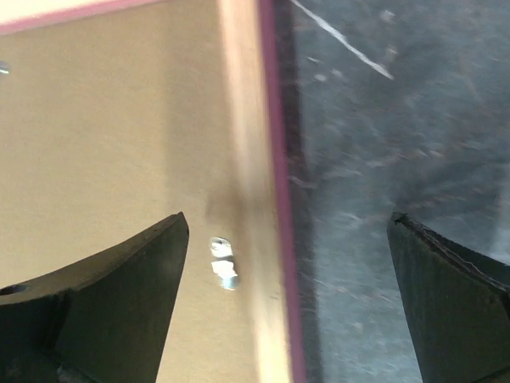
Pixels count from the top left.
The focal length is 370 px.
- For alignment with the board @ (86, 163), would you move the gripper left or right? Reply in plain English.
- Going by the photo, left.
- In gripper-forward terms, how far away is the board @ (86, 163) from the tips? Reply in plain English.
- Around 0.047 metres to go.
